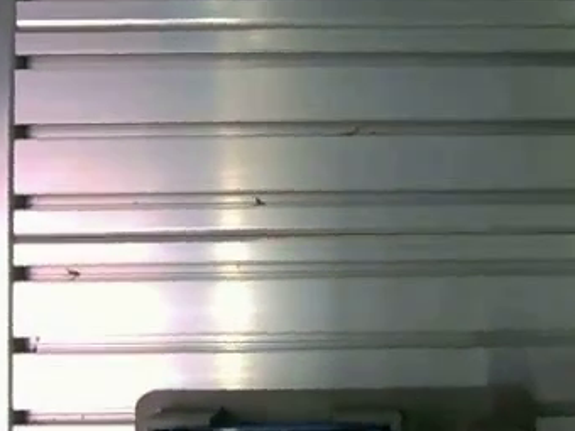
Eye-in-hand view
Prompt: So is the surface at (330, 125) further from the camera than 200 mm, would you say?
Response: Yes

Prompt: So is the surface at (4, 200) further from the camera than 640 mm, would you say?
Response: No

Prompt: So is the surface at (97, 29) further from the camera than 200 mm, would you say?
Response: Yes

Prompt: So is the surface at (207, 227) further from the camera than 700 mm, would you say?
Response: No

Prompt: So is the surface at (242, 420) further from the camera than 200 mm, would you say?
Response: Yes

